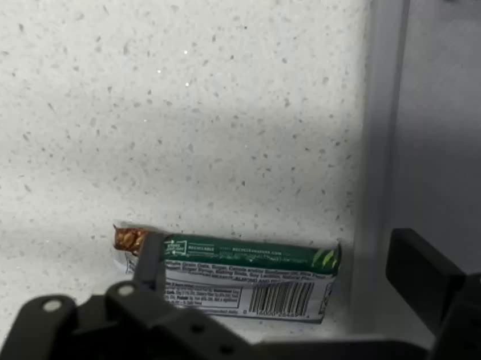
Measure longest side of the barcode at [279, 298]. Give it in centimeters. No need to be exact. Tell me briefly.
Best guess, 3 cm.

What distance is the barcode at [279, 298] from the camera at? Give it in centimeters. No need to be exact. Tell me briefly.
Estimated at 23 cm.

